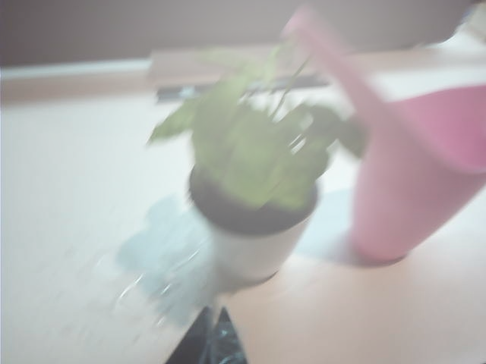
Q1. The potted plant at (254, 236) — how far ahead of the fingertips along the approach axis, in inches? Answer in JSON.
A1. {"answer_in": 7.5}

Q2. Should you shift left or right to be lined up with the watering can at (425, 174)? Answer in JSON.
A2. {"answer": "right"}

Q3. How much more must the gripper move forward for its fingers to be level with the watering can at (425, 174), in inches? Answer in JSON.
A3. {"answer_in": 8.1}

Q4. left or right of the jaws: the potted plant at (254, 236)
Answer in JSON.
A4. {"answer": "right"}

